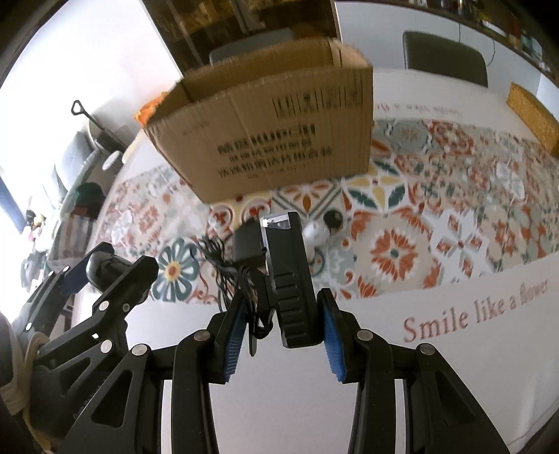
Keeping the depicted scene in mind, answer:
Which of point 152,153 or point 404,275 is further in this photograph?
point 152,153

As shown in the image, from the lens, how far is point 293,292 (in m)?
0.10

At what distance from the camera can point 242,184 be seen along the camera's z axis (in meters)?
0.26

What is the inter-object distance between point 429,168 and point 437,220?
8.9cm

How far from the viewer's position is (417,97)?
326mm

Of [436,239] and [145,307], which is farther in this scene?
[145,307]

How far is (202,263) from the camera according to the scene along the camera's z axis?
258 millimetres

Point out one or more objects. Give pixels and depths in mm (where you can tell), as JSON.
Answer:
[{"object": "tangled cord", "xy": [220, 265]}, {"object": "dark ball", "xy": [333, 219], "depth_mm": 235}, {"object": "black adapter", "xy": [248, 241], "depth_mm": 223}]

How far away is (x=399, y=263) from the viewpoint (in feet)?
0.66

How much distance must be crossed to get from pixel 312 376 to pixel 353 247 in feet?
0.46

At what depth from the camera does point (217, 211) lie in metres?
0.29

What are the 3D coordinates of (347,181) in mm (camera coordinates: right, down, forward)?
(83, -77, 263)

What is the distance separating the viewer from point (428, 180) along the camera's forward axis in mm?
235

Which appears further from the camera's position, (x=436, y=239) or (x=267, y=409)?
(x=436, y=239)

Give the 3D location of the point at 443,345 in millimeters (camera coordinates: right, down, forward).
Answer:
(161, 105, 152)

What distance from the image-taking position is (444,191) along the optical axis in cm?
22.2

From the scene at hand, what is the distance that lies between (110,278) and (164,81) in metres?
1.73

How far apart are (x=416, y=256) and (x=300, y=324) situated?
0.17 metres
